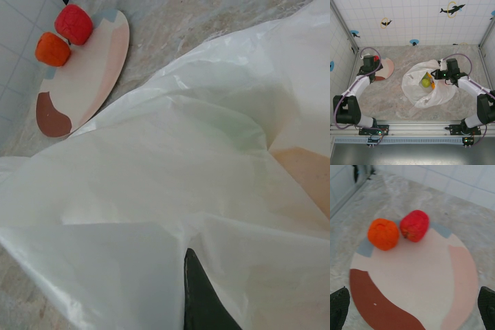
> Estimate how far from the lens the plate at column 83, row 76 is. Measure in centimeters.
It's 47.6 centimeters away.
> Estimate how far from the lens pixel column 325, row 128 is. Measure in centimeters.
It's 20.4 centimeters away.
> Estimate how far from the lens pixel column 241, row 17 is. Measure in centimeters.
It's 30.1 centimeters away.
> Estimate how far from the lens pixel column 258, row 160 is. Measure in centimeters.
It's 23.5 centimeters away.
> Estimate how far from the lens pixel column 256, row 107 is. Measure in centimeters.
It's 24.5 centimeters away.
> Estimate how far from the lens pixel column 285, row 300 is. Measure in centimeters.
It's 18.9 centimeters away.
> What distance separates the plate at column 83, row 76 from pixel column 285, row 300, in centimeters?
It comes to 44.6 centimeters.
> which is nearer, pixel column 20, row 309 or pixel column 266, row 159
That would be pixel column 266, row 159.
